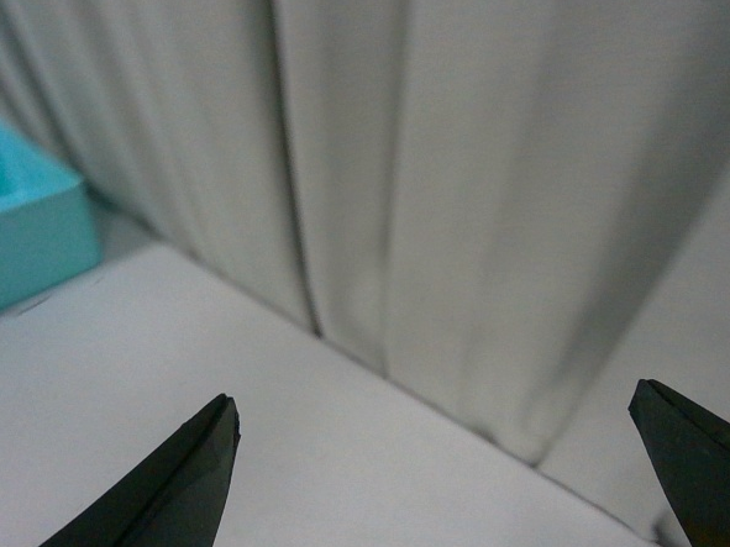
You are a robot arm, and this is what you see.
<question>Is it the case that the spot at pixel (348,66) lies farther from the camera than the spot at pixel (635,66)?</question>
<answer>Yes.</answer>
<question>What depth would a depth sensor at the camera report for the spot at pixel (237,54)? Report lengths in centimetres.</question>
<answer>31.8 centimeters.</answer>
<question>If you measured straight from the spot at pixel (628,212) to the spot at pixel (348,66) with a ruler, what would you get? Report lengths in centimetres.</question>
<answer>16.7 centimeters.</answer>
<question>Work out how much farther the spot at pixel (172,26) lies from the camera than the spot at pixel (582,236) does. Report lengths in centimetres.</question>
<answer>9.4 centimeters.</answer>
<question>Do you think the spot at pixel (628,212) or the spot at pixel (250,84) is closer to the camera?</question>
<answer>The spot at pixel (628,212).</answer>
